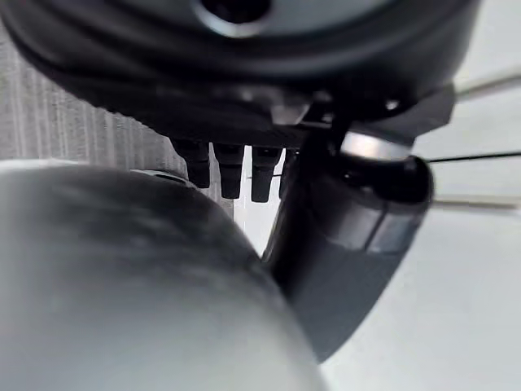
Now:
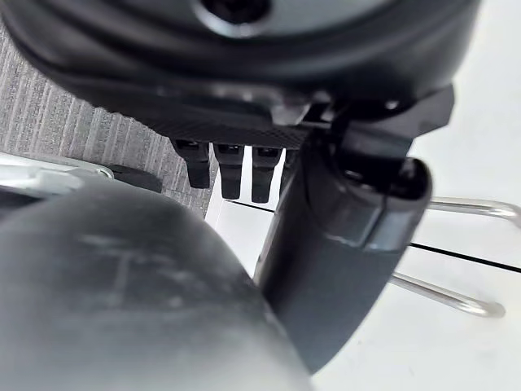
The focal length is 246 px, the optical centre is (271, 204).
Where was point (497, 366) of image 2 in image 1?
out of view
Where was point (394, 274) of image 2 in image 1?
hidden
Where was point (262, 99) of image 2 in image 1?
on the gripper
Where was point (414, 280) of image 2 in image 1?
hidden
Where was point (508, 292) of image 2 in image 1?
out of view
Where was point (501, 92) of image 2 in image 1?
out of view
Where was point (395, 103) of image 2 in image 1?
on the gripper
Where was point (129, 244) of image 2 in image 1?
on the gripper
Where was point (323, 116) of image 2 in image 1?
on the gripper
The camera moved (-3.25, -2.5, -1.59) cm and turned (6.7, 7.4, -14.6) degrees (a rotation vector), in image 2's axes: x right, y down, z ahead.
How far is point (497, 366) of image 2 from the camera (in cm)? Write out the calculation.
Match in image 1: out of view, so can't triangulate
Depth by eye ≈ 15.1 cm
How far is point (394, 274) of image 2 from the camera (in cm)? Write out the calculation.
Match in image 1: hidden, so can't triangulate
Depth by eye ≈ 21.7 cm
